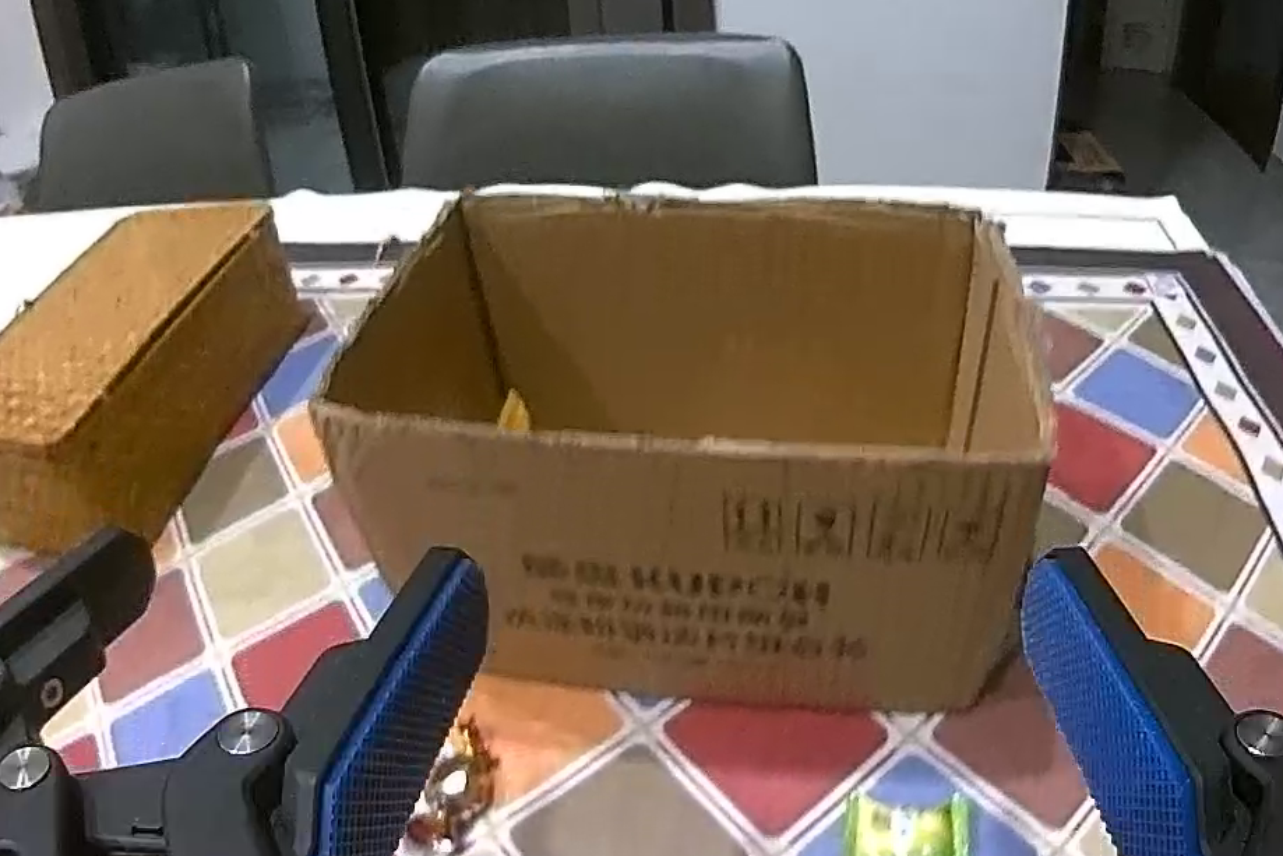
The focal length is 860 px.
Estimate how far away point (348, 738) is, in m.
0.076
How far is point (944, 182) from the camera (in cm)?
150.9
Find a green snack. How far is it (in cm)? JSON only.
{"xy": [885, 835], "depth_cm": 26.2}
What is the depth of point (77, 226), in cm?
73.4
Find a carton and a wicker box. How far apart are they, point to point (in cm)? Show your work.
Carton: pixel (778, 469), depth ≈ 23.3 cm
Wicker box: pixel (87, 419), depth ≈ 33.2 cm
Difference in the image plane ≈ 33.9 cm
Depth difference = 33.2 - 23.3 = 9.9 cm
Straight-line distance = √(difference in the image plane² + depth difference²) = √(33.9² + 9.9²) = 35.3 cm
